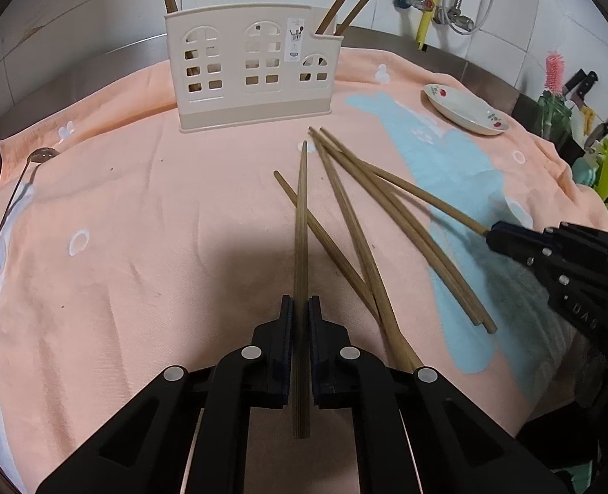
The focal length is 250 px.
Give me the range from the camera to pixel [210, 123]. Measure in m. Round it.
0.25 m

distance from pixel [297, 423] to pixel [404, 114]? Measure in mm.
404 mm

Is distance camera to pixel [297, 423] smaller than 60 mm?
No

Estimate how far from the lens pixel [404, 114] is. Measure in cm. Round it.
33 cm

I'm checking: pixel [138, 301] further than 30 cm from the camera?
No

